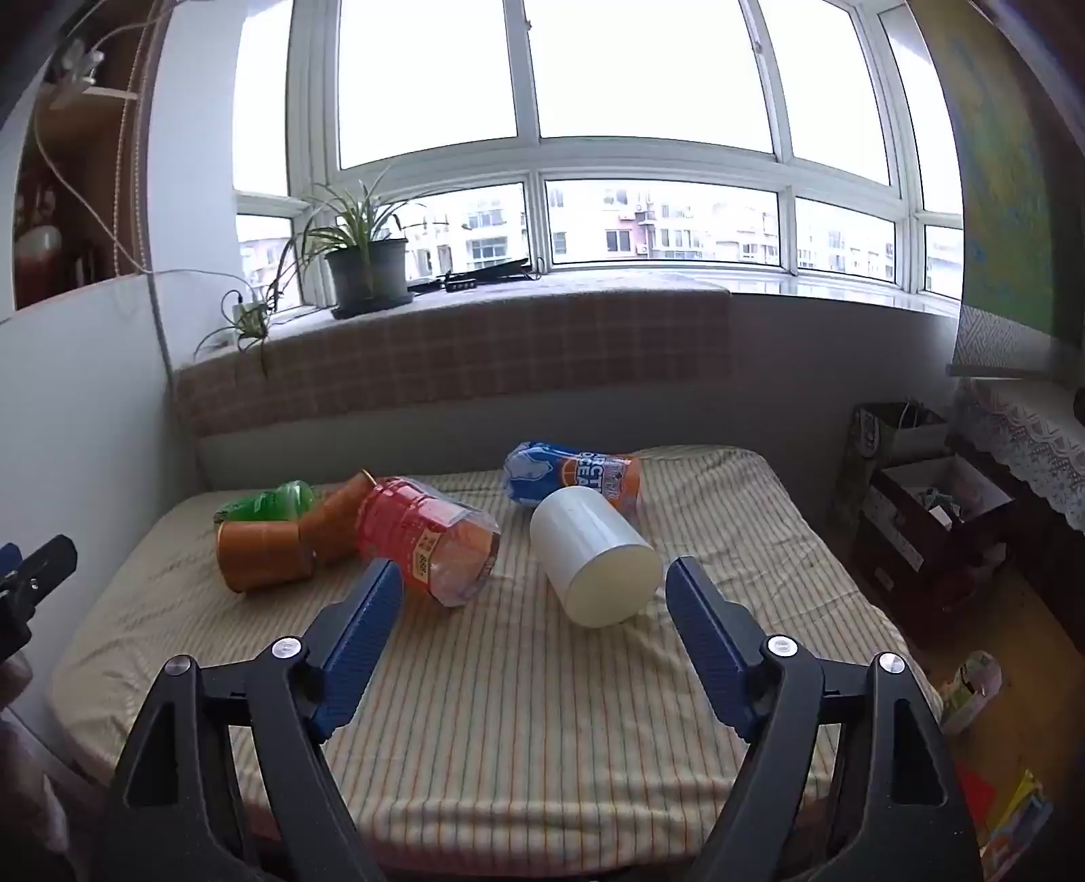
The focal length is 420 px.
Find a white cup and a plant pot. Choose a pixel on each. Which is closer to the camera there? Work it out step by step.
White cup: at (604, 574), depth ≈ 25.6 cm
Plant pot: at (390, 292), depth ≈ 61.9 cm
Depths: 25.6 < 61.9
Answer: white cup
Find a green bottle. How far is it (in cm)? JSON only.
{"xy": [284, 503], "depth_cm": 36.2}
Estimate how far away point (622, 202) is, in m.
1.14
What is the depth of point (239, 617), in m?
0.29
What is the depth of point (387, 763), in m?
0.19
